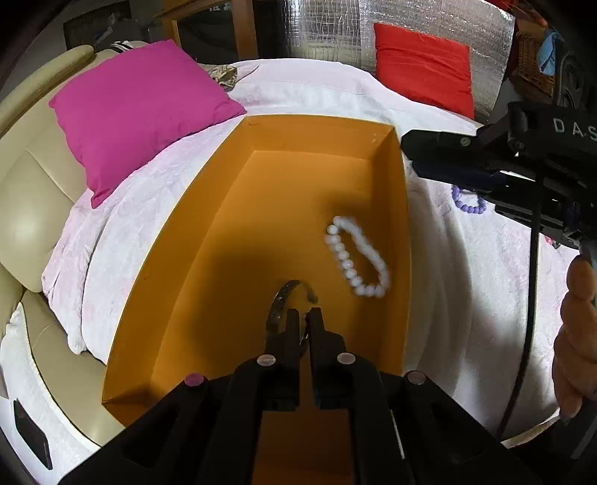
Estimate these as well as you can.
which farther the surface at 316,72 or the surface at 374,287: surface at 316,72
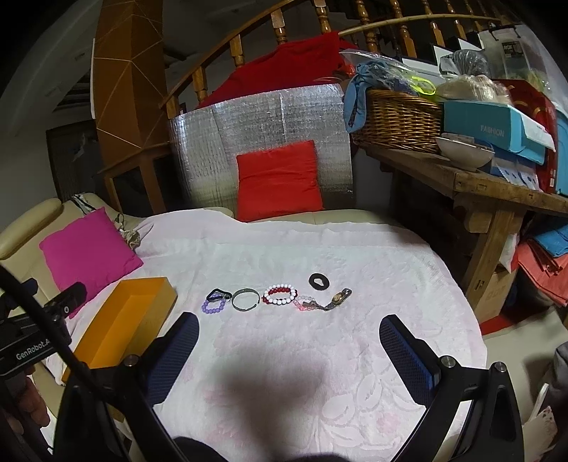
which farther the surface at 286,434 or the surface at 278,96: surface at 278,96
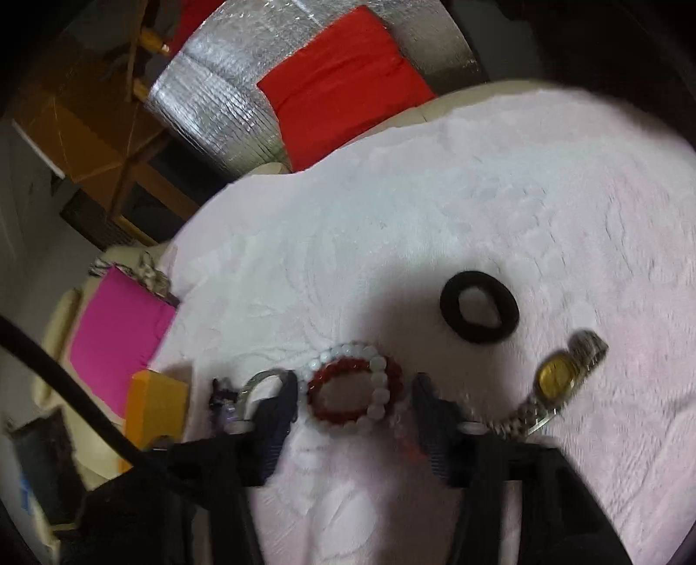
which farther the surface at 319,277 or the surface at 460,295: surface at 319,277
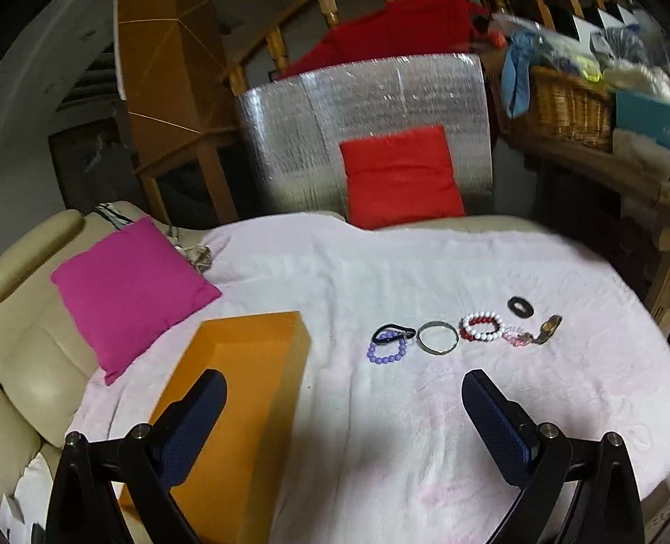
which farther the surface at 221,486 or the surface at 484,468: surface at 221,486
